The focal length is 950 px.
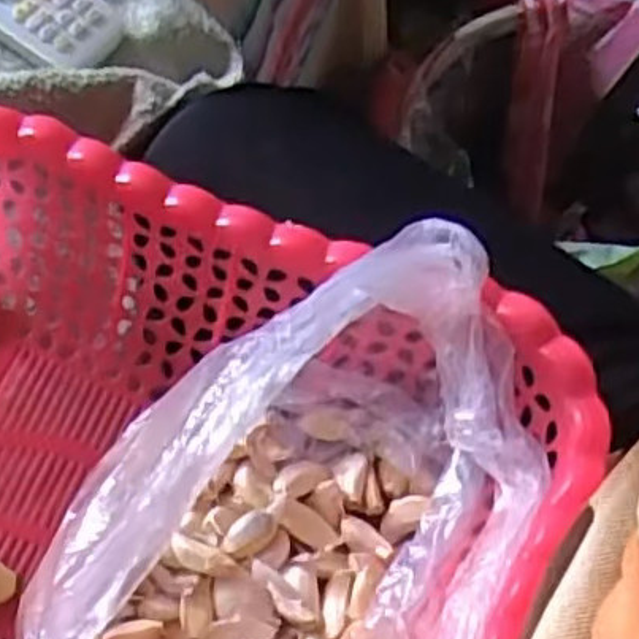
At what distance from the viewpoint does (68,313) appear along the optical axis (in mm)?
450

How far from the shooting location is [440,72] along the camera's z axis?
0.789 metres

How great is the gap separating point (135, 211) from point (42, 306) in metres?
0.084

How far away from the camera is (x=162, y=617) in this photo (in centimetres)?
37.6

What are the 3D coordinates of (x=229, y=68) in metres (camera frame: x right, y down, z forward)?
(-0.053, -0.136, 0.562)

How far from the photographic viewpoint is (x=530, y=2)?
806 mm

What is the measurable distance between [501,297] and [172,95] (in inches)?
8.49

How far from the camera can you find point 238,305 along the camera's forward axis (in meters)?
0.421

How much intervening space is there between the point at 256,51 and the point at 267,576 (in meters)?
0.349

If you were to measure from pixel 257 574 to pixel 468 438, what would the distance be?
0.100 meters

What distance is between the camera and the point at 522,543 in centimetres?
34.2

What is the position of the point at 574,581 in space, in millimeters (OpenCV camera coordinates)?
(70, 73, 272)

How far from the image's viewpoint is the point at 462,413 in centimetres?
37.2

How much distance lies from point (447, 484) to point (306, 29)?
38.7 cm

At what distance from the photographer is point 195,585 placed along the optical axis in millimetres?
378

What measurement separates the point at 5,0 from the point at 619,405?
1.218 feet

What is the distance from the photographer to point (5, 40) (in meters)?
0.526

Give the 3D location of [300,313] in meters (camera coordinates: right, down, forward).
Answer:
(-0.007, -0.001, 0.316)
